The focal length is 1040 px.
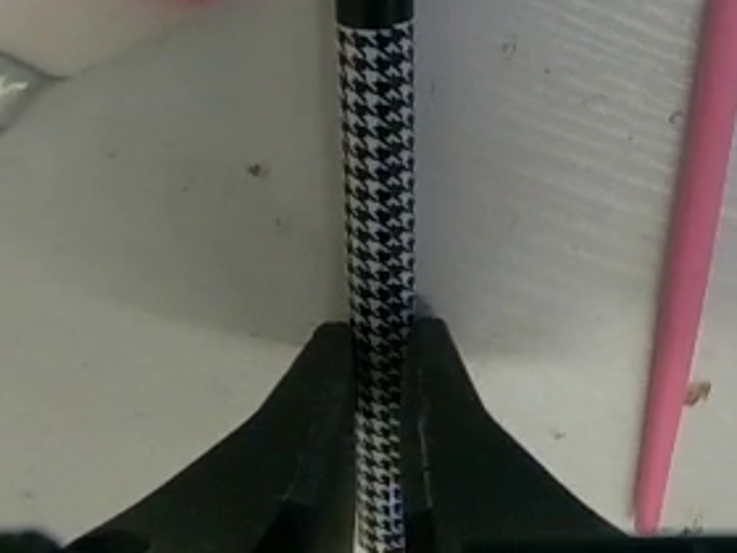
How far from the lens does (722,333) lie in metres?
0.145

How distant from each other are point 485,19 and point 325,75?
0.022 metres

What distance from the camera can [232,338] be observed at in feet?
0.508

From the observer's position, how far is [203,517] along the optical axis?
0.082 m

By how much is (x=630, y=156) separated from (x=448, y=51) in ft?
0.090

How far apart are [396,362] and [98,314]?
0.174 feet

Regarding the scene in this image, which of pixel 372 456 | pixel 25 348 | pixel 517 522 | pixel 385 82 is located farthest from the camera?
pixel 25 348

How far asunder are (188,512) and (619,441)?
89 mm

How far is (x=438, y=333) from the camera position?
0.443 feet

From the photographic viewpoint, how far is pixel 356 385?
0.383 ft

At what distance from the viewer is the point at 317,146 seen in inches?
5.44

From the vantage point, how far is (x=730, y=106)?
12.8cm

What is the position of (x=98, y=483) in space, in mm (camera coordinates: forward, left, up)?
(172, 43, -33)

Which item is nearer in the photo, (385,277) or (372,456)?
(372,456)

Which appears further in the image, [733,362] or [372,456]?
[733,362]

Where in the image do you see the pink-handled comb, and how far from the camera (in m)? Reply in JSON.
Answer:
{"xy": [714, 148], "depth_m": 0.131}

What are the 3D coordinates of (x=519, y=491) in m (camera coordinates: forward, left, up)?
(0.086, -0.012, -0.017)

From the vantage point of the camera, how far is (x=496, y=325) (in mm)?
148
